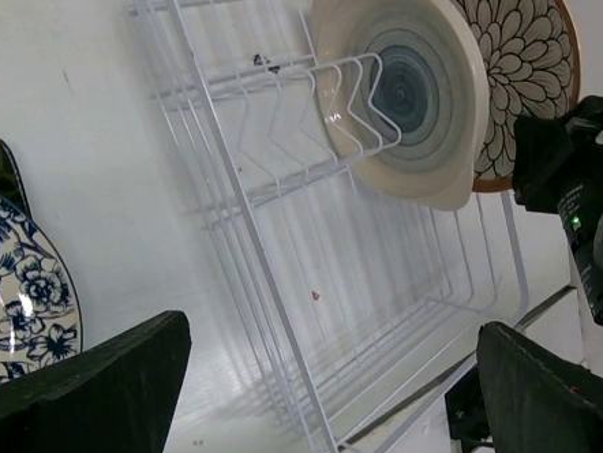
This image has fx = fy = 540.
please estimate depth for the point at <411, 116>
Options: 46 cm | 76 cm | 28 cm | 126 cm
46 cm
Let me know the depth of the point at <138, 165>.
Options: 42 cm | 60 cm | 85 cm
42 cm
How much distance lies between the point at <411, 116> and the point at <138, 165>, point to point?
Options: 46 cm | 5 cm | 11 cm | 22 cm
22 cm
